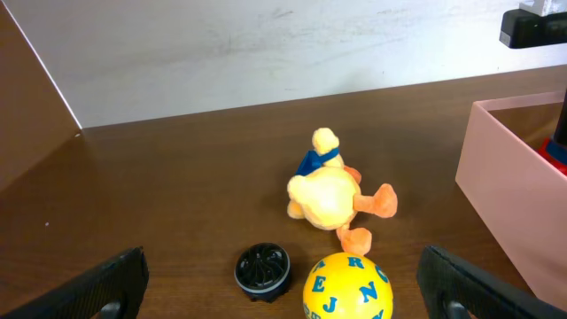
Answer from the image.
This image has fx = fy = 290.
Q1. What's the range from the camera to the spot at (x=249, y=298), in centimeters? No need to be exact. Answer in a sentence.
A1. From where the picture was taken, the spot at (x=249, y=298) is about 26 cm away.

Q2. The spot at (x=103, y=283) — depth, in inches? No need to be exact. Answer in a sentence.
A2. The range from the camera to the spot at (x=103, y=283) is 3 in.

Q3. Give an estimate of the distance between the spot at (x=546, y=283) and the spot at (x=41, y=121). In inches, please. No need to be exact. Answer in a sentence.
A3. The real-world distance between the spot at (x=546, y=283) and the spot at (x=41, y=121) is approximately 32 in.

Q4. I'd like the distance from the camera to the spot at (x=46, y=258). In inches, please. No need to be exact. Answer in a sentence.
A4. The spot at (x=46, y=258) lies at roughly 14 in from the camera.

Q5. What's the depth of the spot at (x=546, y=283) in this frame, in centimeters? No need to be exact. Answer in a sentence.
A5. From the viewpoint of this photo, the spot at (x=546, y=283) is 21 cm away.

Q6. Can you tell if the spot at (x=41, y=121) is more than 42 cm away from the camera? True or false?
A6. true

